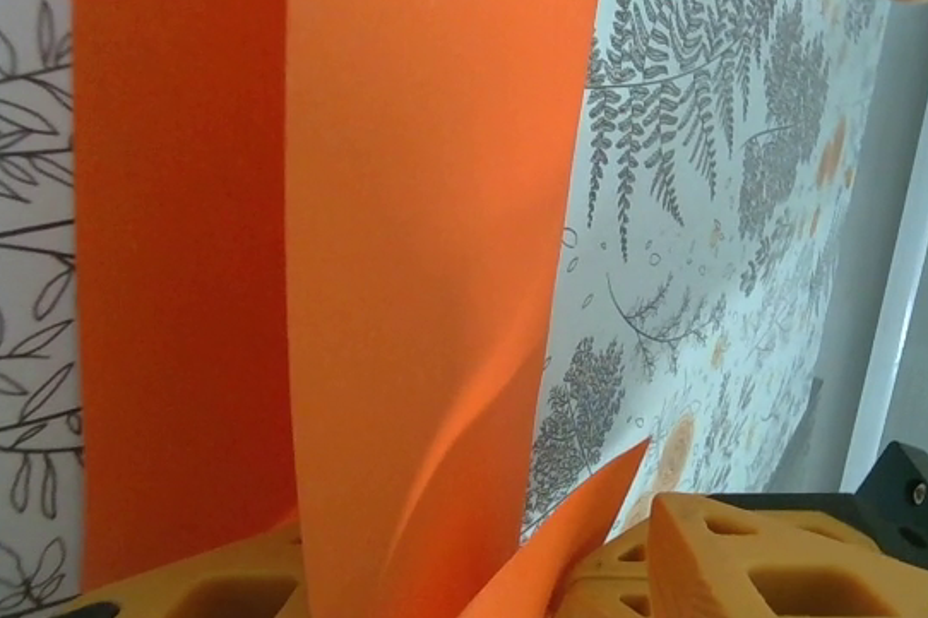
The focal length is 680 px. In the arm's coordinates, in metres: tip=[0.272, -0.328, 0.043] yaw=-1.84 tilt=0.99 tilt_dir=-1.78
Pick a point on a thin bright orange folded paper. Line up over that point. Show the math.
Thin bright orange folded paper: at (413, 211)
Where the gripper would land: (351, 452)
Gap right in the picture ≈ 0.006 m
Gap up in the picture ≈ 0.041 m
Picture right, in the arm's axes = (cos(yaw), sin(yaw)) = (cos(-1.84), sin(-1.84)) = (-0.266, -0.964)
Picture up, in the arm's axes = (-sin(yaw), cos(yaw)) = (0.964, -0.266)
Move = gap right × picture right + gap up × picture up = 0.006 × (-0.266, -0.964) + 0.041 × (0.964, -0.266) = (0.038, -0.017) m
Target = tip + move = (0.272, -0.328) + (0.038, -0.017) = (0.310, -0.345) m
Distance to move = √(0.038² + (-0.017)²) = 0.042 m
Lined up to begin with (within 0.02 m)? 0.042 ≥ 0.02, so no
